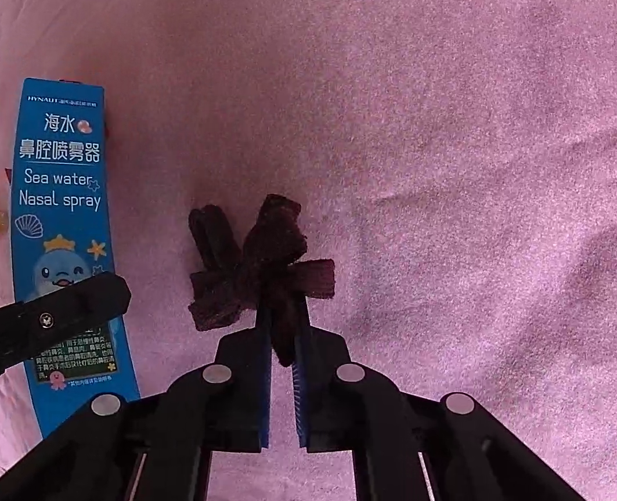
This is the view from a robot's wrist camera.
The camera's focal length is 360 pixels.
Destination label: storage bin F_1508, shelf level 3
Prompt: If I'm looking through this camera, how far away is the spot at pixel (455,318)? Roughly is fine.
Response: Its depth is about 0.14 m.

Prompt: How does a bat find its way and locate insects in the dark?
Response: Many bats use echolocation, emitting calls and listening for the returning echoes.

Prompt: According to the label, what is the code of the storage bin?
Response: F_1508

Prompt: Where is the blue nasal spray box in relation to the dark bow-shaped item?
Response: The blue nasal spray box is to the left of the dark bow-shaped item.

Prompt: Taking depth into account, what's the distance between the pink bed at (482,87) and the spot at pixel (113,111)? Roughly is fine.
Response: It's about 0.23 m.

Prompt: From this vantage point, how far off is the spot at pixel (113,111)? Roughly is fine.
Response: That's 0.21 m.

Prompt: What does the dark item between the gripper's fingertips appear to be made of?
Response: Soft fabric

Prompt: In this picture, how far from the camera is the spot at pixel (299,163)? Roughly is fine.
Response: 0.16 m.

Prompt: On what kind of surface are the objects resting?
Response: A pink cloth

